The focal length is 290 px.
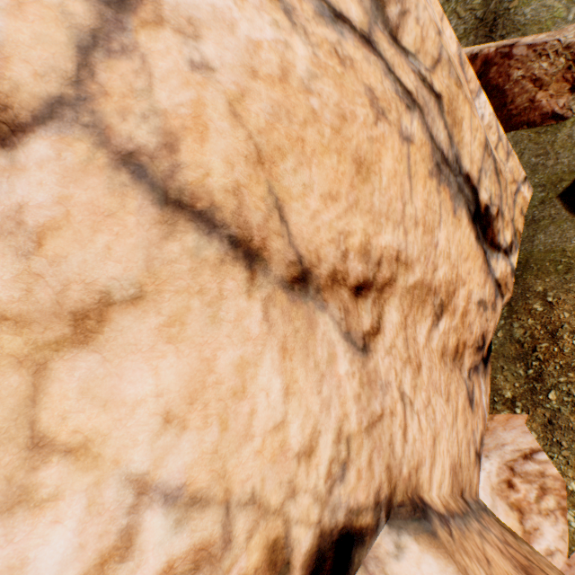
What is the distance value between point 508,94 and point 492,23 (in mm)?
6052

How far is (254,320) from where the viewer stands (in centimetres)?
225

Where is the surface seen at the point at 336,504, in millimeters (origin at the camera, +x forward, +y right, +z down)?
(2568, 437, 1938)

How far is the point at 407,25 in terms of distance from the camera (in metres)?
4.78

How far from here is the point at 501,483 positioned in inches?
247

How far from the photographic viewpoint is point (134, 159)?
195 centimetres

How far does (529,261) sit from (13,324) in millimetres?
11741

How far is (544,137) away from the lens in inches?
426

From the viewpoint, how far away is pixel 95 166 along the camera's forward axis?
6.03 feet

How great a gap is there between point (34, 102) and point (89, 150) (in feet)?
1.23

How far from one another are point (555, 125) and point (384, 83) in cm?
1128

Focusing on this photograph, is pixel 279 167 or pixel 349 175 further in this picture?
pixel 349 175

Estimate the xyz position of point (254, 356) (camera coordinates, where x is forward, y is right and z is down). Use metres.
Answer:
(2.20, -0.25, 0.53)

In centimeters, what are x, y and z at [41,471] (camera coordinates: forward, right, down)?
(150, -128, 96)

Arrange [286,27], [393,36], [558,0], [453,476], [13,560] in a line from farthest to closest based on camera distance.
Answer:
1. [558,0]
2. [453,476]
3. [393,36]
4. [286,27]
5. [13,560]

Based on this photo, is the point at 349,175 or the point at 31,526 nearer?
the point at 31,526

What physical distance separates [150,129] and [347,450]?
3192 millimetres

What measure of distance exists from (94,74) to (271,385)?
2.52 meters

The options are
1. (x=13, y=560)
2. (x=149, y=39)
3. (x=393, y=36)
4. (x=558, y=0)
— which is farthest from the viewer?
(x=558, y=0)

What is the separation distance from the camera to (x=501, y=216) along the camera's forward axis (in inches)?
323

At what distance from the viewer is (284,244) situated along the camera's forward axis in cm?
263

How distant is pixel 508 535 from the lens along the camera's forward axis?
17.4ft

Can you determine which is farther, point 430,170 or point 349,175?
point 430,170
